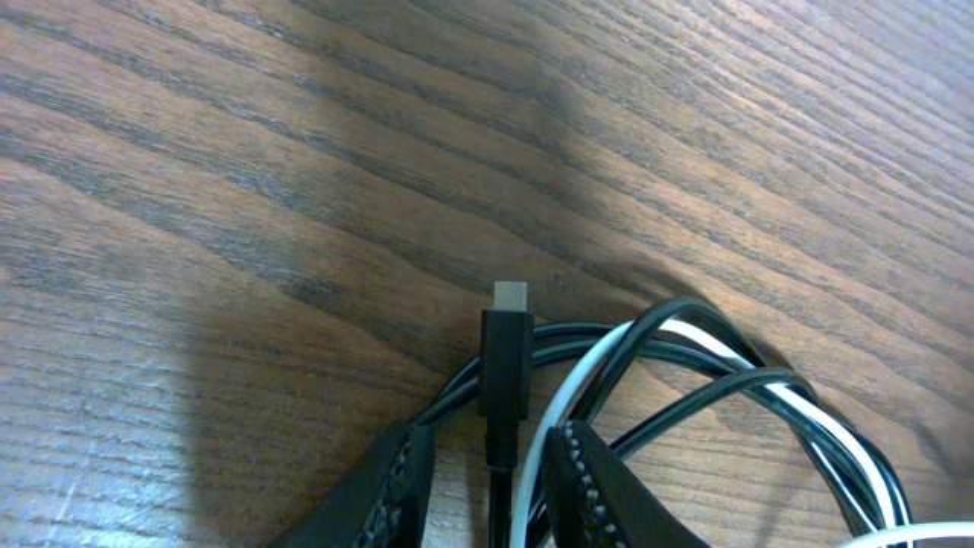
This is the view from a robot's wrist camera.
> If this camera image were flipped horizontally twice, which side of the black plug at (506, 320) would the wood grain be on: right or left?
left
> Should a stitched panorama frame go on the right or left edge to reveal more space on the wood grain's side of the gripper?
left
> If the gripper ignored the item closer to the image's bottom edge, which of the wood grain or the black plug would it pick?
the wood grain
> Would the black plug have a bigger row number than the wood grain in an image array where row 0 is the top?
yes
